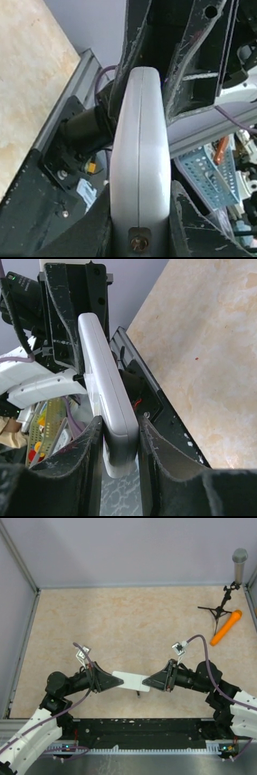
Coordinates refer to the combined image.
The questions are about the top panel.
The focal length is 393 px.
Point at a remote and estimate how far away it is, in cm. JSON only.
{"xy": [140, 166], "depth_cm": 10.4}
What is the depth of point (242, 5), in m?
0.323
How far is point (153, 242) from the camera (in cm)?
10.4
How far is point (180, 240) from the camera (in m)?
0.092
